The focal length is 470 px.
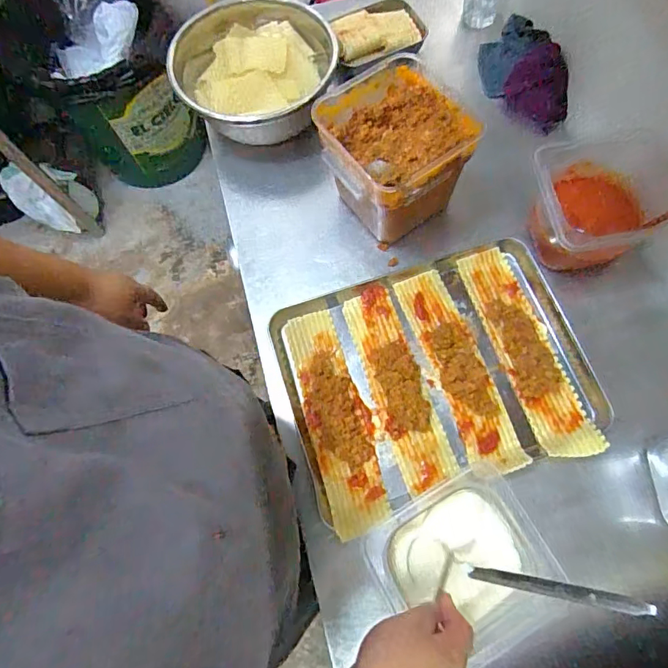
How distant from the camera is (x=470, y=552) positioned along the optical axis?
0.560 m

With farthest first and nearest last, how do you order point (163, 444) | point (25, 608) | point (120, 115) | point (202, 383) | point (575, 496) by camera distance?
1. point (120, 115)
2. point (575, 496)
3. point (202, 383)
4. point (163, 444)
5. point (25, 608)

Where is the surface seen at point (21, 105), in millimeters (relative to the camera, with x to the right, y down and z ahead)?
(-871, -643, 1328)

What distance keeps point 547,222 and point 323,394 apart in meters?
0.395

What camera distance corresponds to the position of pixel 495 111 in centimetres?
79.3

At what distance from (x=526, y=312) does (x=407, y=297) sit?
17.1 cm

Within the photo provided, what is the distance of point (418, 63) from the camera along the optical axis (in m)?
0.603

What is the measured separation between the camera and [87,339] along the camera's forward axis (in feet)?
0.950

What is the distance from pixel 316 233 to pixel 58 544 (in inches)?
23.57

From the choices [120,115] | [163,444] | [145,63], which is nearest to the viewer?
[163,444]

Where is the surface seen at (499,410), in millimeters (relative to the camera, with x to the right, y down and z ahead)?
(223, 100, 628)

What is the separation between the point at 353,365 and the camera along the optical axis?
26.41 inches

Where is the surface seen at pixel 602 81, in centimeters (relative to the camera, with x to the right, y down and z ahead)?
(42.9, -40.3, 69.5)

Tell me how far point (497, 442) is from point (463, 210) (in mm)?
440

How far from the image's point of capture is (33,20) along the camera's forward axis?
1.216m

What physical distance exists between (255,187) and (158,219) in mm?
932

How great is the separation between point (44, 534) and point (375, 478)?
1.528 ft

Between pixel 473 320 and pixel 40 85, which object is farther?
pixel 40 85

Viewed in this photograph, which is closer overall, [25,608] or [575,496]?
[25,608]

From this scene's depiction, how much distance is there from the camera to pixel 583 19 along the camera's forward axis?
666 mm

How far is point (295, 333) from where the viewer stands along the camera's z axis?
0.691 m

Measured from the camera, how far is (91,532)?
0.717ft
